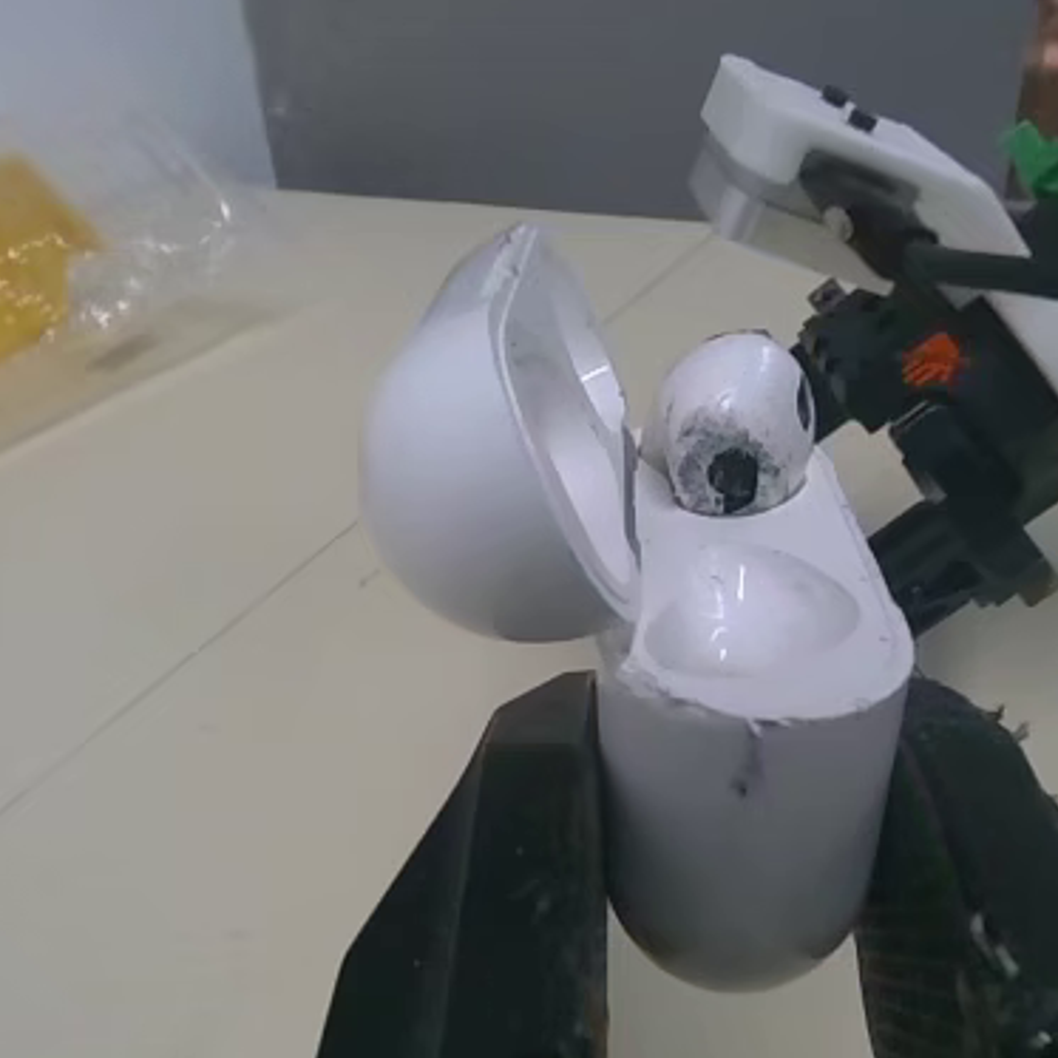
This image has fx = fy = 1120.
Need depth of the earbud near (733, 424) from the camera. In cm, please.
8.2cm.
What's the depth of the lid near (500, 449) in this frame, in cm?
7.0cm from the camera.
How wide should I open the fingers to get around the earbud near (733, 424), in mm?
About 13mm, judging by the image.
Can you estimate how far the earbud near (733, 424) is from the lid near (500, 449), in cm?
About 2.0cm apart.
